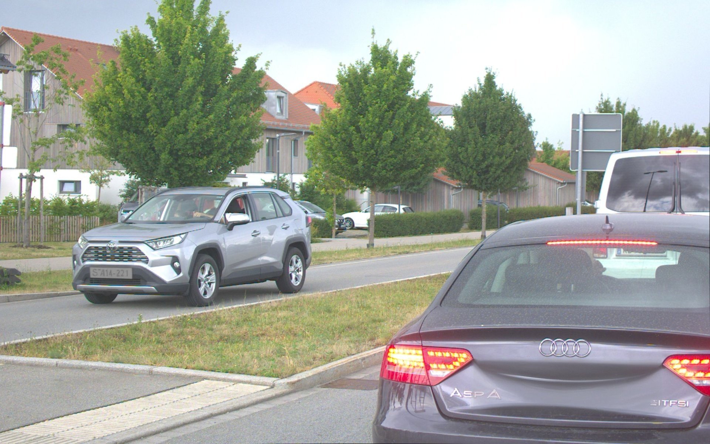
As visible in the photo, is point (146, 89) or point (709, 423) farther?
point (146, 89)

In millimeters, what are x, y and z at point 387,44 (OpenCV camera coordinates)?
(1172, -5740, 42391)

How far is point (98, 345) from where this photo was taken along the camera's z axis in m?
12.0

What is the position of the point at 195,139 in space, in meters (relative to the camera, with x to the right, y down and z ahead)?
(-3.68, -1.81, 29.71)

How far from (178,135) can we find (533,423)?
25729 mm

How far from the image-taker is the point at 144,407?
8.95 meters

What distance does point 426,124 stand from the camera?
41477 millimetres

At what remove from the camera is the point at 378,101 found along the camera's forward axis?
136ft

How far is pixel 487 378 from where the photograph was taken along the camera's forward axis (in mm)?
4837

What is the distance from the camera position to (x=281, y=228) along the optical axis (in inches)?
742

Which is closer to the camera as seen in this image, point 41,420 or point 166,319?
point 41,420

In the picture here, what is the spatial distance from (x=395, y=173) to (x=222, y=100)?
1101 centimetres

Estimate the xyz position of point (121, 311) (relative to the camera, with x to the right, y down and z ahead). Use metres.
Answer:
(-3.05, 1.23, 16.71)

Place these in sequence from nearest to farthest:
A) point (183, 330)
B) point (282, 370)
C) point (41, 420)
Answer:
point (41, 420)
point (282, 370)
point (183, 330)

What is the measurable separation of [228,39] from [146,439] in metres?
23.6

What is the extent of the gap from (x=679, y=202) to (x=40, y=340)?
674 cm

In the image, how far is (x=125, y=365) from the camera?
10674 mm

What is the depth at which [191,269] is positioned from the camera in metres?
16.7

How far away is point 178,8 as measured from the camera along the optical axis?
30.8 meters

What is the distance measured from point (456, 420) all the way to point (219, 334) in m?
8.28

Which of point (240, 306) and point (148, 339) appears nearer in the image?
point (148, 339)

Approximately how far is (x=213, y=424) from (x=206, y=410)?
1.29 ft

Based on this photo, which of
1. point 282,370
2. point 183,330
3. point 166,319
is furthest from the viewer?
point 166,319
